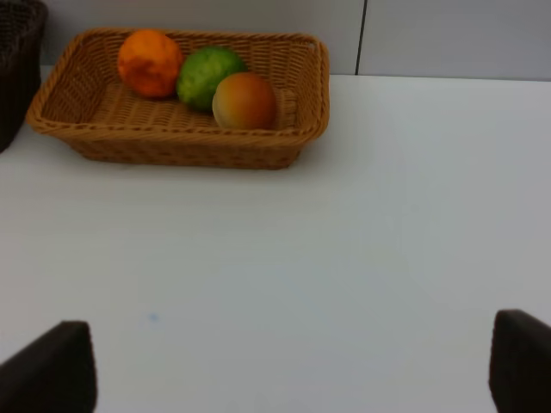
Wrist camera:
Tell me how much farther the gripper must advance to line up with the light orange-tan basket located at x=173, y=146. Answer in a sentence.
Along the tool axis, the light orange-tan basket located at x=173, y=146 sits beyond the tool tip by 40.5 centimeters.

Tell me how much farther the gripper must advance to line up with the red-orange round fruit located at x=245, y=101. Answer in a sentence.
Along the tool axis, the red-orange round fruit located at x=245, y=101 sits beyond the tool tip by 43.2 centimeters.

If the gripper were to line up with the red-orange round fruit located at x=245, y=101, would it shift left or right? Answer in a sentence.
With respect to the fingers, the red-orange round fruit located at x=245, y=101 is located on the left.

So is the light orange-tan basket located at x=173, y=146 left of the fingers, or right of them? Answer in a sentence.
To line up with the light orange-tan basket located at x=173, y=146, the gripper must shift left.

